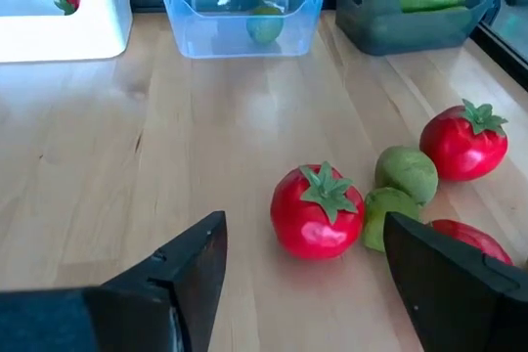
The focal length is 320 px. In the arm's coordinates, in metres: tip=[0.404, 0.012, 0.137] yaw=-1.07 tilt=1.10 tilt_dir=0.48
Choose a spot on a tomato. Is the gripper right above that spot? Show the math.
Tomato: at (318, 205)
Spot straight below the gripper: (285, 344)
Gap right in the picture ≈ 0.019 m
Gap up in the picture ≈ 0.067 m
Picture right, in the arm's axes = (cos(yaw), sin(yaw)) = (cos(-1.07), sin(-1.07)) = (0.480, -0.877)
Picture up, in the arm's axes = (-sin(yaw), cos(yaw)) = (0.877, 0.480)
Move = gap right × picture right + gap up × picture up = 0.019 × (0.480, -0.877) + 0.067 × (0.877, 0.480) = (0.068, 0.015) m
New position = tip + move = (0.404, 0.012) + (0.068, 0.015) = (0.472, 0.027) m
Length of the move = √(0.068² + 0.015²) = 0.070 m
Lined up (within 0.02 m)? 0.070 ≥ 0.02, so no
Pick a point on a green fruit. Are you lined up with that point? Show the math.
Green fruit: at (385, 199)
Spot straight below the gripper: (285, 344)
Gap right in the picture ≈ 0.075 m
Gap up in the picture ≈ 0.091 m
Picture right, in the arm's axes = (cos(yaw), sin(yaw)) = (cos(-1.07), sin(-1.07)) = (0.480, -0.877)
Picture up, in the arm's axes = (-sin(yaw), cos(yaw)) = (0.877, 0.480)
Move = gap right × picture right + gap up × picture up = 0.075 × (0.480, -0.877) + 0.091 × (0.877, 0.480) = (0.116, -0.022) m
New position = tip + move = (0.404, 0.012) + (0.116, -0.022) = (0.520, -0.010) m
Length of the move = √(0.116² + (-0.022)²) = 0.118 m
Lined up (within 0.02 m)? 0.118 ≥ 0.02, so no
